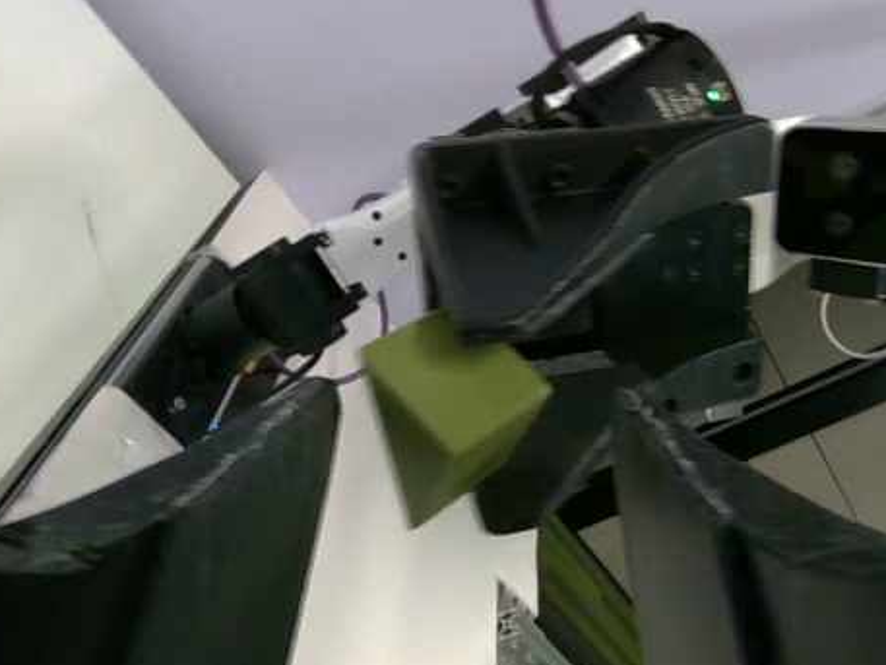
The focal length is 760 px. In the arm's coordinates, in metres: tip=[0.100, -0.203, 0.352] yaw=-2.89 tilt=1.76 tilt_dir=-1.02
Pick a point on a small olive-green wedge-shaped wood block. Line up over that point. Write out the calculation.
Small olive-green wedge-shaped wood block: pixel (458, 404)
Going straight down, the gripper lands at: (469, 398)
Error right in the picture: about -0.004 m
Error up in the picture: about -0.007 m
Picture right, in the arm's axes = (cos(yaw), sin(yaw)) = (cos(-2.89), sin(-2.89)) = (-0.969, -0.249)
Picture up, in the arm's axes = (-sin(yaw), cos(yaw)) = (0.249, -0.969)
Move = error right * picture right + error up * picture up = -0.004 * (-0.969, -0.249) + (-0.007) * (0.249, -0.969) = (0.002, 0.008) m
New position = tip + move = (0.100, -0.203) + (0.002, 0.008) = (0.102, -0.195) m
Distance to move = sqrt(0.002^2 + 0.008^2) = 0.008 m
Already lined up (within 0.02 m)? 0.008 < 0.02, so yes
